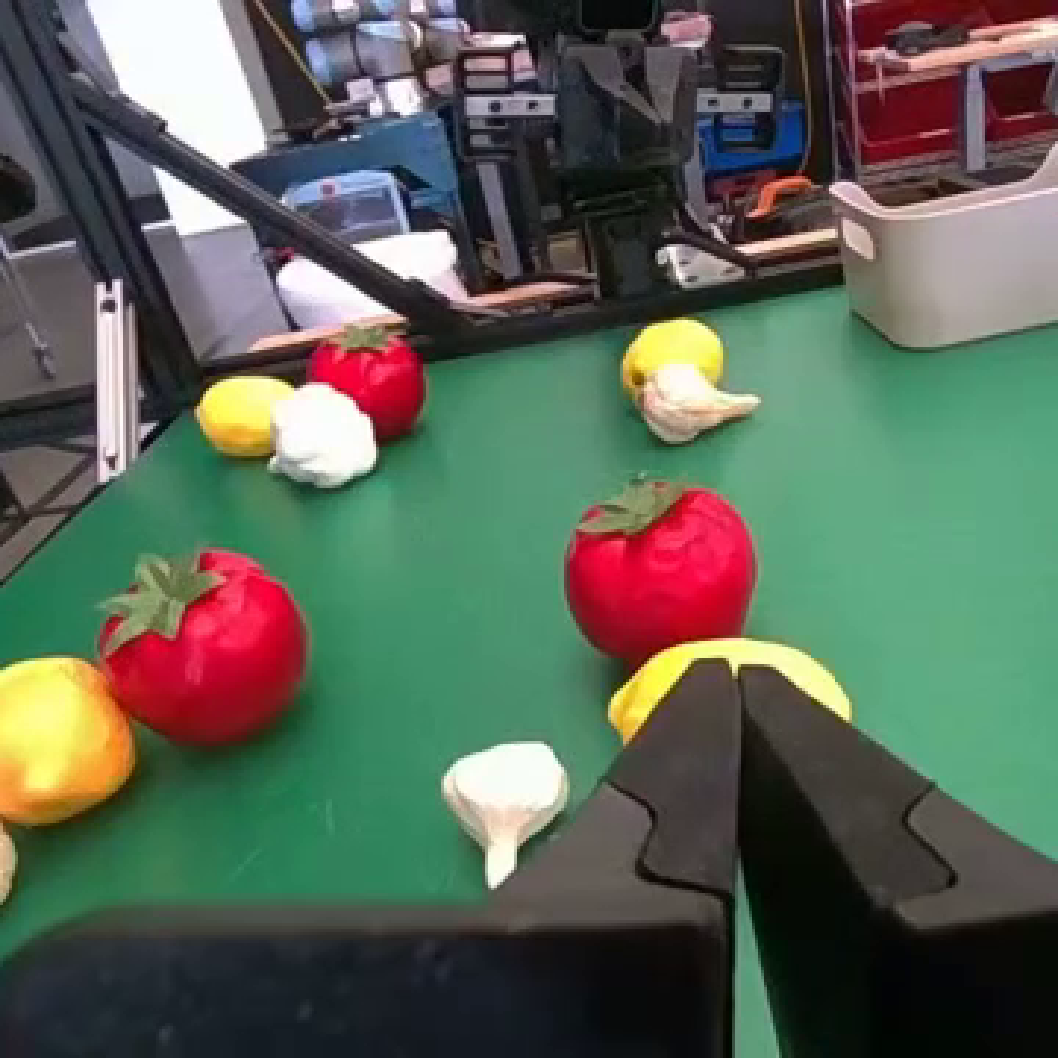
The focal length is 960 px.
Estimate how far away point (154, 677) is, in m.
0.316
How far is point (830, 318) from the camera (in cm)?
65.9
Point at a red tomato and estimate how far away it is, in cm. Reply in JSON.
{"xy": [368, 365], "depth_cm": 56.2}
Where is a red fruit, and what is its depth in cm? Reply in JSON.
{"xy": [207, 630], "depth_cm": 32.2}
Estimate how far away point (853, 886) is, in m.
0.065
